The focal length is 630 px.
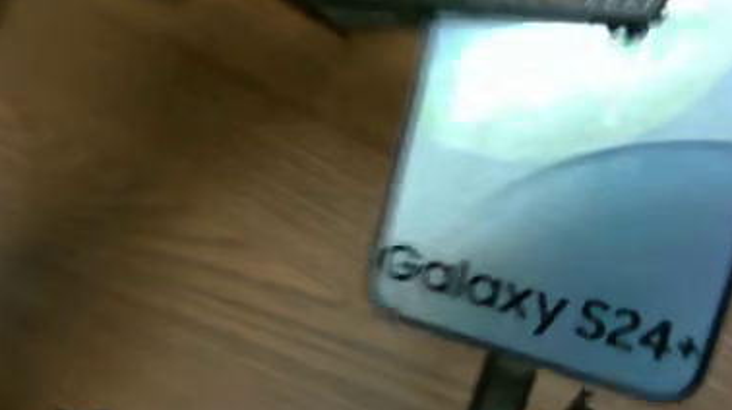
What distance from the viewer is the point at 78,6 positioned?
0.42 meters

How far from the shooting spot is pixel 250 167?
379 mm

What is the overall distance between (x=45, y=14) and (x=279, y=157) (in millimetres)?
207

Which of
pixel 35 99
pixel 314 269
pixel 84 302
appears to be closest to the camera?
pixel 314 269

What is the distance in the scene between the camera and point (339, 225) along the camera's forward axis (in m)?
0.36

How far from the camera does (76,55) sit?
0.42 metres

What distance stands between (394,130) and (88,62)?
215 millimetres

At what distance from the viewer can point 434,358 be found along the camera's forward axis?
1.121 feet

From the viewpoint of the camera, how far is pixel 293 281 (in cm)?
36.3

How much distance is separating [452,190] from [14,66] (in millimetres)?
397

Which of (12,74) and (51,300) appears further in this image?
(12,74)

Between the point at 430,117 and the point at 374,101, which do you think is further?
the point at 374,101

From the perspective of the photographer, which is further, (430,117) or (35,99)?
(35,99)

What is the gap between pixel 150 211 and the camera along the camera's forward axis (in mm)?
387

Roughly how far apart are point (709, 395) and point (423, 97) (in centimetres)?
26.2

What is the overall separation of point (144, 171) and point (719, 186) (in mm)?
338

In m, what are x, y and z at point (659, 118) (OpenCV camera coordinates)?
(0.060, -0.018, 0.132)

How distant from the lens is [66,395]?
37.8 centimetres

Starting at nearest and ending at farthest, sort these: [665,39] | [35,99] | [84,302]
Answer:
[665,39] < [84,302] < [35,99]

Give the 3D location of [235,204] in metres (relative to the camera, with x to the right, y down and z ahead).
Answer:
(-0.080, 0.000, 0.377)

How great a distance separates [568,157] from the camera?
0.14 metres

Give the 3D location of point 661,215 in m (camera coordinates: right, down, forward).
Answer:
(0.062, 0.002, 0.135)
